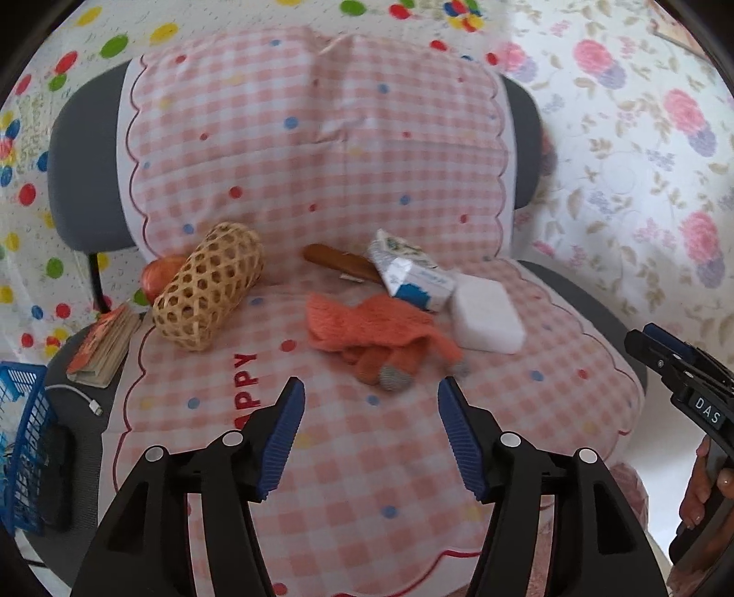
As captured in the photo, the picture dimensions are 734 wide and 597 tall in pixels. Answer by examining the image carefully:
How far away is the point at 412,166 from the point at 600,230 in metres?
0.502

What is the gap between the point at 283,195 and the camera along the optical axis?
0.295 meters

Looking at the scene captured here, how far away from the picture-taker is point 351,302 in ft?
1.067

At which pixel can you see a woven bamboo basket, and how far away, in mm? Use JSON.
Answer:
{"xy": [206, 286], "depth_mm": 227}

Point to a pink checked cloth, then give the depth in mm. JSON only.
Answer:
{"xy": [358, 459], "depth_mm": 168}

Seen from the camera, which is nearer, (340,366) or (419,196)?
(340,366)

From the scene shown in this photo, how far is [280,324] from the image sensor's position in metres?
0.273

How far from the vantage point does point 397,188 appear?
35.4cm

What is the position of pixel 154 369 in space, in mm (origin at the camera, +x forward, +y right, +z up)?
(216, -211, -56)

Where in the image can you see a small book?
(106, 345)

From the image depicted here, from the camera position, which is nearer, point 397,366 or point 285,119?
point 397,366

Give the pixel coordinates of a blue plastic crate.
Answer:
(23, 441)

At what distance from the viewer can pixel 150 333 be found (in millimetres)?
252

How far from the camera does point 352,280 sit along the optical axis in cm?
36.7

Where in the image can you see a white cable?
(91, 402)

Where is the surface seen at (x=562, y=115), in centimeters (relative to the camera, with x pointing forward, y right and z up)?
(44.1, 47.2, 48.2)

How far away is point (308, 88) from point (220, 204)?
16.6cm

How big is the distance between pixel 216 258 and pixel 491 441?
274mm

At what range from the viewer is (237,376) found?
21.9 cm

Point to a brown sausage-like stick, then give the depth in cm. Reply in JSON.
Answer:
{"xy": [339, 262], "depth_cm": 34.4}

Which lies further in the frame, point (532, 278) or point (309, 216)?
point (532, 278)

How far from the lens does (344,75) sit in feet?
0.830

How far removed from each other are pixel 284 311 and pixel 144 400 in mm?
174
